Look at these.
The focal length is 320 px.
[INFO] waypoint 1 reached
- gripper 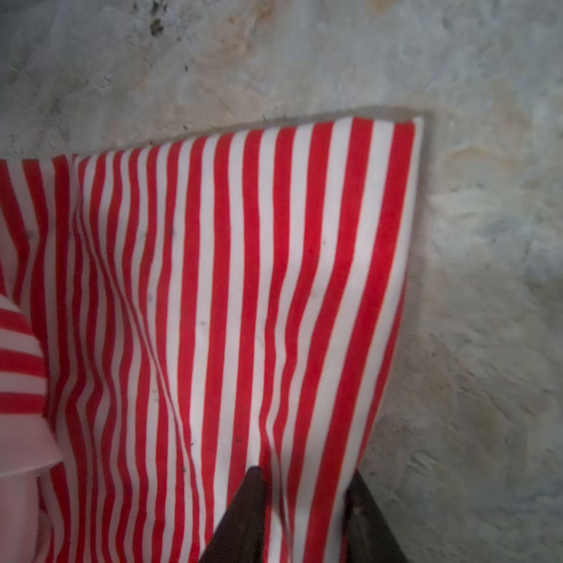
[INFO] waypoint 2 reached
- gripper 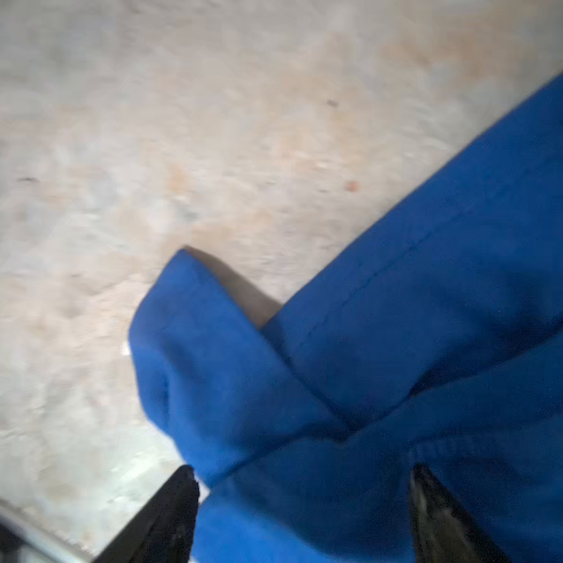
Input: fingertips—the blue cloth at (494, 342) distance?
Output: 77 mm, roughly.
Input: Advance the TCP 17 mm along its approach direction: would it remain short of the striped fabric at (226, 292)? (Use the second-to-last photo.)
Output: Yes.
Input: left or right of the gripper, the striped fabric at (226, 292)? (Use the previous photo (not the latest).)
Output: Hmm, left.
